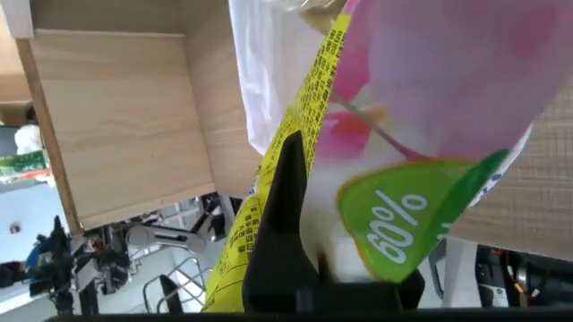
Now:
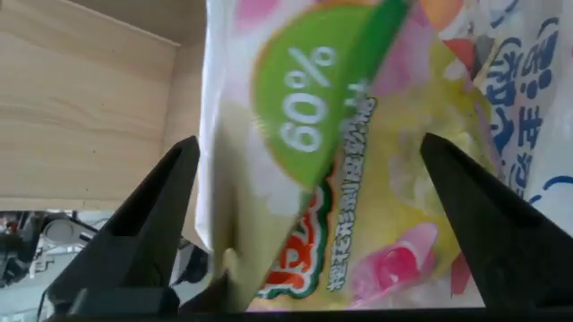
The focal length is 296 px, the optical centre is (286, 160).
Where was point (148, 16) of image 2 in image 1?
[148, 19]
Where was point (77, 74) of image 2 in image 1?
[113, 95]
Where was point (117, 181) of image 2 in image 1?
[179, 174]
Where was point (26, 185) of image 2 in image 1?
[113, 200]
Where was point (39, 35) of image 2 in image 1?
[71, 72]
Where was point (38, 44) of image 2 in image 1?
[74, 80]
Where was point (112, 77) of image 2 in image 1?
[140, 86]
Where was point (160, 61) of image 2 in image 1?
[173, 57]
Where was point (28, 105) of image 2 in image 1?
[88, 135]
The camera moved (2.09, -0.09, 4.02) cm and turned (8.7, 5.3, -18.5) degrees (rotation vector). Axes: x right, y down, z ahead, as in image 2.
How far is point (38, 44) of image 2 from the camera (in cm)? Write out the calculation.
Same point in image 1: (74, 80)
Lens distortion: small
With the camera's turn undone = (74, 80) rotated by (-8.7, -5.3, 18.5) degrees = (73, 54)
Parallax in x = 73 - 38 = 35 px
Pixels from centre = 73 - 286 = -213 px
Depth = (focal length * move right - pixels from centre * move ahead) / parallax = (296 * 2.09 - (-213) * 4.02) / 35 = (618.64 - (-856.26)) / 35 = 1474.9 / 35 = 42.1 cm
